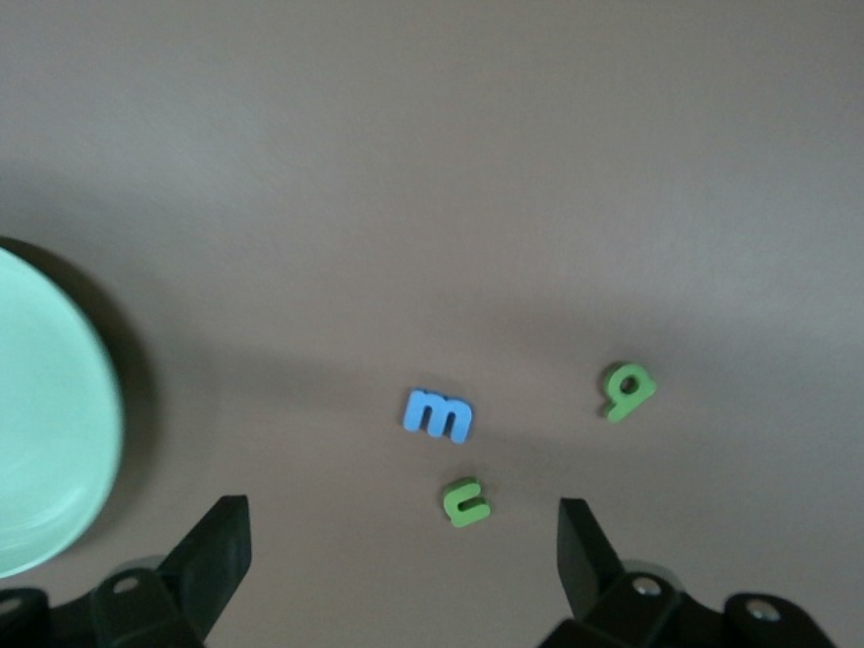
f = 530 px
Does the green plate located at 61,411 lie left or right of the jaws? Measured against the claw, the green plate located at 61,411 lies left.
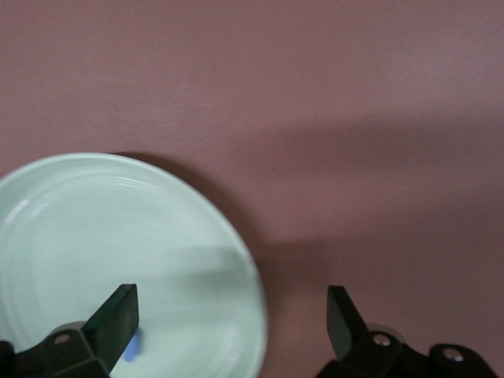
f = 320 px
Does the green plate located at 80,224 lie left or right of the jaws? Measured against the claw, the green plate located at 80,224 lies left.
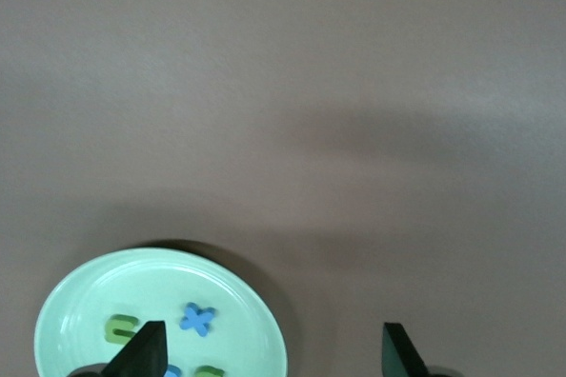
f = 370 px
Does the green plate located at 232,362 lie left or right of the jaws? Measured against the claw, the green plate located at 232,362 lies left.
